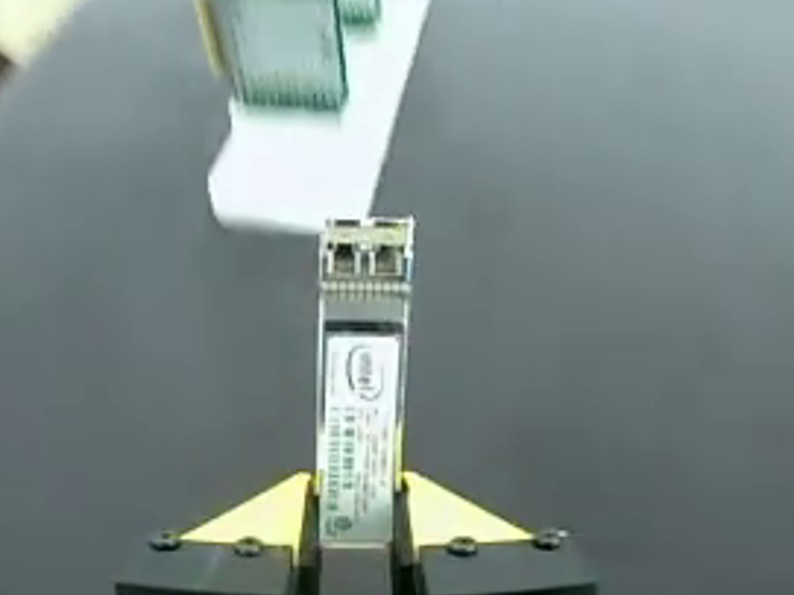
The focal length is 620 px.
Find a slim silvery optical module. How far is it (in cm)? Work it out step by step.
Pixel: (367, 256)
Endpoints: (317, 381), (402, 383)
Apparent size = √((402 − 317)² + (383 − 381)²) = 85 px
Real size ≈ 1.4 cm
Distance from the camera = focal length × real size ÷ apparent size = 620 × 1.4 ÷ 85 = 10.2 cm
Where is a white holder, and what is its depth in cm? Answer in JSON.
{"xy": [288, 174], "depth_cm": 31.5}
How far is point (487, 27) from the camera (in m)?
0.399
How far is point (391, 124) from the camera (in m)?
0.341
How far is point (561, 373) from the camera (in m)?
0.243
